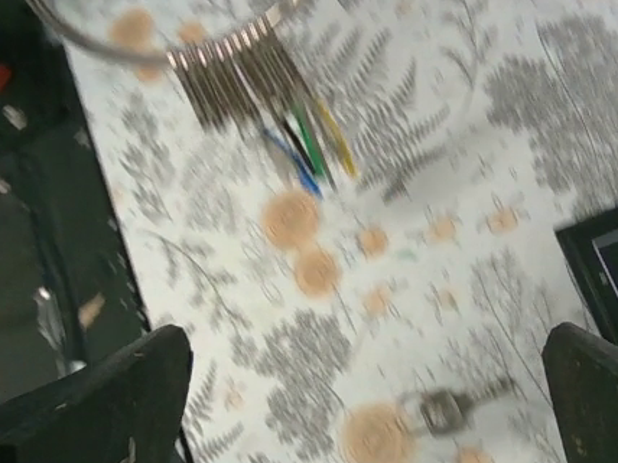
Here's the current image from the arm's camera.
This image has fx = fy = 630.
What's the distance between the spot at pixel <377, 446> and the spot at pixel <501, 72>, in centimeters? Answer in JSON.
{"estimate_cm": 23.4}
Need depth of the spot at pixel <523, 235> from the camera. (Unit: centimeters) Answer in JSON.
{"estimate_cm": 34.3}
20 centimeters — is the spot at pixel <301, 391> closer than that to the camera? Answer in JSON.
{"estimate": false}
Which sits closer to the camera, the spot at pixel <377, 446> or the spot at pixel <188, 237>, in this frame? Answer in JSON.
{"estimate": "spot at pixel <377, 446>"}
